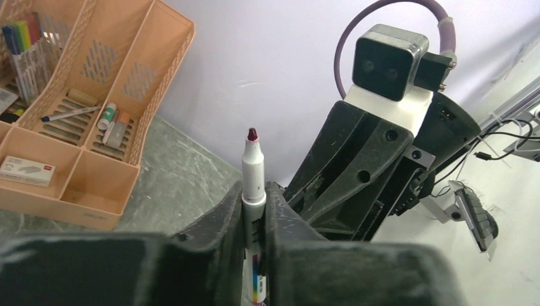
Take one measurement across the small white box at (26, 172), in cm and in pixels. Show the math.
Physical size ~ 3.3 cm
Edges: (24, 183), (29, 160)
Apparent size = sqrt((29 - 24)**2 + (183 - 160)**2) = 24 px
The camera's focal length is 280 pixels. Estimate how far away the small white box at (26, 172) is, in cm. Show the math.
Distance = focal length * physical size / apparent size = 280 * 3.3 / 24 = 38.5 cm
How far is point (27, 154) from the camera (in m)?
0.38
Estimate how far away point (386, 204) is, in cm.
19.3
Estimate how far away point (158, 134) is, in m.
0.68
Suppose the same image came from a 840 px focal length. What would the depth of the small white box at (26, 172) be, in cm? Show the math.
Distance = focal length * physical size / apparent size = 840 * 3.3 / 24 = 115.5 cm
